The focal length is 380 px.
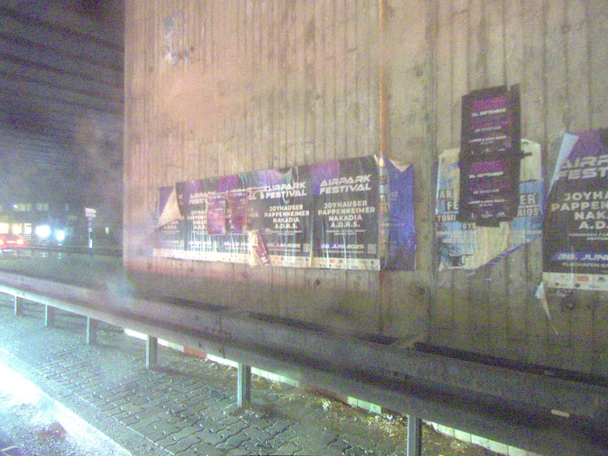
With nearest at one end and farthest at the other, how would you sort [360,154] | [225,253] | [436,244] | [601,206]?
[601,206], [436,244], [360,154], [225,253]

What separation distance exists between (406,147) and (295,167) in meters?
0.93

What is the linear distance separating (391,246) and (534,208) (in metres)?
0.89

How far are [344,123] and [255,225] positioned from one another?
120cm

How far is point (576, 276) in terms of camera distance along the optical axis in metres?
2.16

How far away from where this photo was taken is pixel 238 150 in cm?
367

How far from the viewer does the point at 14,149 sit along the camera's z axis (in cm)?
1538

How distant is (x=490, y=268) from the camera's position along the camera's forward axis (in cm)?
238

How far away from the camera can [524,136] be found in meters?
2.30

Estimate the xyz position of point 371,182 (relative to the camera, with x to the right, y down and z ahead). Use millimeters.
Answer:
(493, -331, 2865)

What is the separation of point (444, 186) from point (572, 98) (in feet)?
2.59

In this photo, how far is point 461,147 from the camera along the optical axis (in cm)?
250

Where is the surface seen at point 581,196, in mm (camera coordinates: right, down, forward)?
(1495, -168, 2160)

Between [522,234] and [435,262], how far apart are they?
1.75ft

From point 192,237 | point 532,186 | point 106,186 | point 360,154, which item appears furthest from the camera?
point 106,186

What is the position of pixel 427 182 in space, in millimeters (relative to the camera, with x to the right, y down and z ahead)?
(839, -306, 2664)

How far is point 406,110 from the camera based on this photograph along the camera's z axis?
274 centimetres

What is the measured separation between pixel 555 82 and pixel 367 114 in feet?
3.72

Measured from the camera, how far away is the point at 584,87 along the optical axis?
2.15m

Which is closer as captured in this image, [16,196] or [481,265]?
[481,265]

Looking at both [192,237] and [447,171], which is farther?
[192,237]

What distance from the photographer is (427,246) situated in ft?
8.67
